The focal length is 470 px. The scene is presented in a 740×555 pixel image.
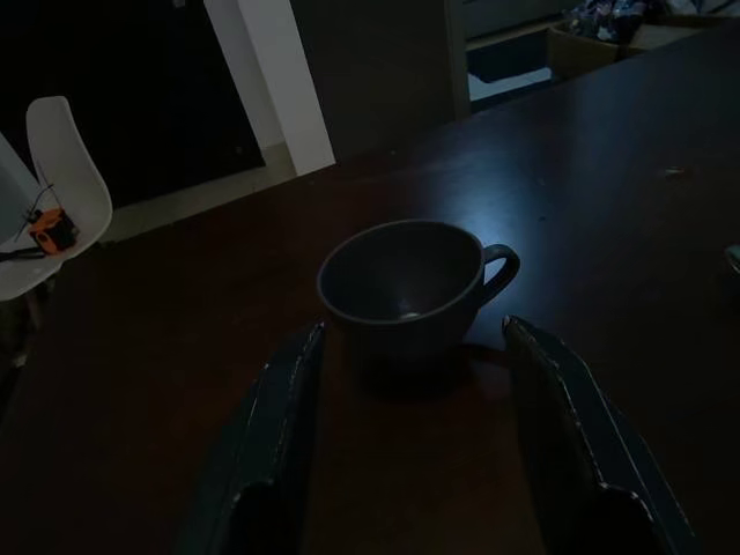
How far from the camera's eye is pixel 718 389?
9.61 inches

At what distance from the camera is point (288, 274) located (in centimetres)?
40.4

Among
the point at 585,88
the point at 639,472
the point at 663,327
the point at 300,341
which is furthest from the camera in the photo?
the point at 585,88

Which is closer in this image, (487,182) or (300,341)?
(300,341)

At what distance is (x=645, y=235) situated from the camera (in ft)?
1.156

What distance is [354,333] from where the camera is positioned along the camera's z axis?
0.266m

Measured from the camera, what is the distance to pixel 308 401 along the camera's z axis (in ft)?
0.281

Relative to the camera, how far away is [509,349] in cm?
11.1

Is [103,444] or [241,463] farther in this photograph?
[103,444]

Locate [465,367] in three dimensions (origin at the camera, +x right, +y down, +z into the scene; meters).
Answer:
(0.055, 0.055, 0.286)

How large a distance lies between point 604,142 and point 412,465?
392 mm

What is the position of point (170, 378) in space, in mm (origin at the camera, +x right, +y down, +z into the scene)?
(-142, 72, 330)

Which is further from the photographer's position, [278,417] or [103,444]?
[103,444]

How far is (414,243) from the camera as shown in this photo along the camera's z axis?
0.319m

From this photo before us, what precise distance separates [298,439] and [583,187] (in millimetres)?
409

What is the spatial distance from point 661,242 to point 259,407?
35.4 centimetres

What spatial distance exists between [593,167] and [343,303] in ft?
0.963

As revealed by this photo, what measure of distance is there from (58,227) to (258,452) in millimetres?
1484

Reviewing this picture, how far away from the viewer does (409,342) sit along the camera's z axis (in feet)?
0.847

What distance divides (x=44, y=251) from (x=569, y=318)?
1416 millimetres

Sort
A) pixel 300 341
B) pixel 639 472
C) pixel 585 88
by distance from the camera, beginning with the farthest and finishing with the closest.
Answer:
pixel 585 88
pixel 300 341
pixel 639 472

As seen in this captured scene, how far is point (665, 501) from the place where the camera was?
2.52 inches

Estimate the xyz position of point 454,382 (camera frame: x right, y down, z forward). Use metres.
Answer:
(0.048, 0.062, 0.279)
